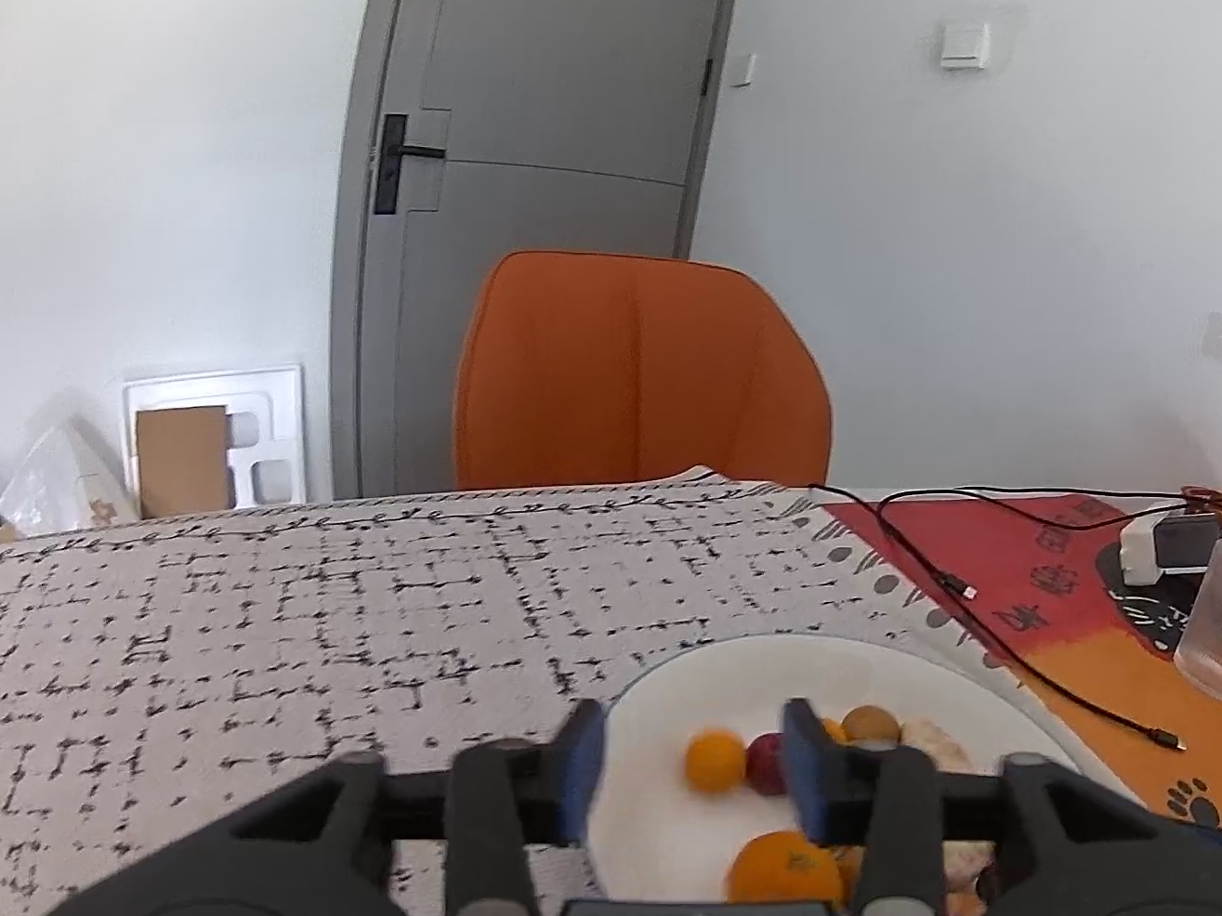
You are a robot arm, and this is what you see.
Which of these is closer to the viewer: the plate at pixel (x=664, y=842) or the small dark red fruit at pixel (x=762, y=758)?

The plate

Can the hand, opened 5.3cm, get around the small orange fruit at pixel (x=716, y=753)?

Yes

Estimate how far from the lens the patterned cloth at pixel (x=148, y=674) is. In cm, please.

Approximately 24.8cm

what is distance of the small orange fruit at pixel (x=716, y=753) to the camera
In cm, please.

Approximately 25.9cm

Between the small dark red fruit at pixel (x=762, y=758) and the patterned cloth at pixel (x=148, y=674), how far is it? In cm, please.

Approximately 28.8cm

